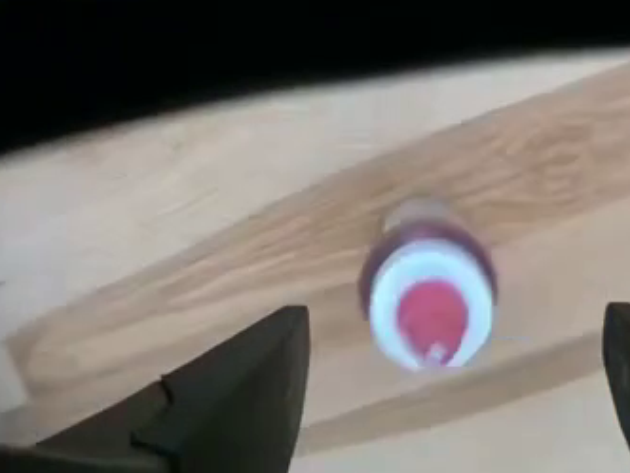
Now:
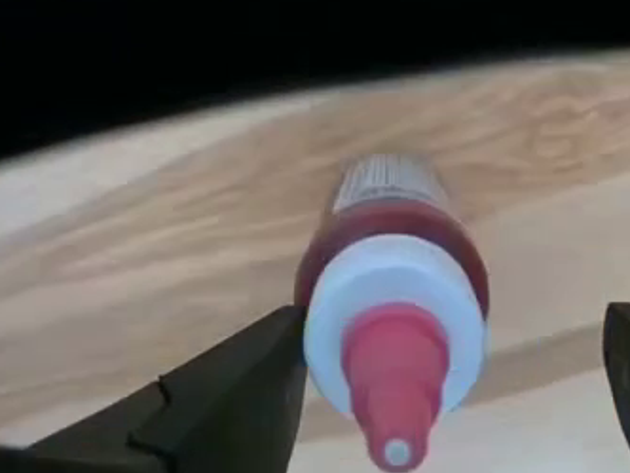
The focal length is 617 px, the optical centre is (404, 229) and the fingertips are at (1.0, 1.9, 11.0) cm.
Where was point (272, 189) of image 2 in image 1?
[333, 229]
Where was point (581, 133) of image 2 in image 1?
[578, 172]
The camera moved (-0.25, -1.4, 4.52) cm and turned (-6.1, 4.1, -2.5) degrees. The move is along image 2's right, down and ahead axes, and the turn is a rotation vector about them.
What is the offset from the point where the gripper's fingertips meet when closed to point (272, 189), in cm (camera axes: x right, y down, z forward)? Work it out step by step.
Same point in image 1: (333, 229)
Lens distortion: small
Corrected for the turn = (333, 229) rotated by (6.1, -4.1, 2.5) degrees = (289, 159)
Shift in y = 159 - 189 = -30 px
Pixels from centre = 159 - 229 = -70 px
Depth = (focal length * move down - pixels from centre * move ahead) / shift = (617 * (-1.4) - (-70) * 4.52) / (-30) = (-863.8 - (-316.4)) / (-30) = -547.4 / (-30) = 18.2 cm
Right of the camera = (x - centre x) * depth / focal length = (272 - 404) * 18.2 / 617 = -3.9 cm
Down from the camera = (y - centre y) * depth / focal length = (189 - 229) * 18.2 / 617 = -1.2 cm
Offset = (right, down, depth) - fingertips = (-3.9, -1.2, 18.2) - (1.0, 1.9, 11.0) = (-4.9, -3.1, 7.2) cm
Would closing now pinch that exact spot? no
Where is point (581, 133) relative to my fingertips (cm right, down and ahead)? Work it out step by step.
Same point in image 1: (578, 172)
Lens distortion: small
Corrected for the turn = (578, 172) rotated by (6.1, -4.1, 2.5) degrees = (537, 113)
Shift in x = 537 - 581 = -44 px
Pixels from centre = 537 - 404 = 133 px
Depth = (focal length * move right - pixels from centre * move ahead) / shift = (617 * (-0.25) - 133 * 4.52) / (-44) = (-154.25 - 601.16) / (-44) = -755.41 / (-44) = 17.2 cm
Right of the camera = (x - centre x) * depth / focal length = (581 - 404) * 17.2 / 617 = 4.9 cm
Down from the camera = (y - centre y) * depth / focal length = (133 - 229) * 17.2 / 617 = -2.7 cm
Offset = (right, down, depth) - fingertips = (4.9, -2.7, 17.2) - (1.0, 1.9, 11.0) = (3.9, -4.6, 6.2) cm
Would closing now pinch that exact spot? no
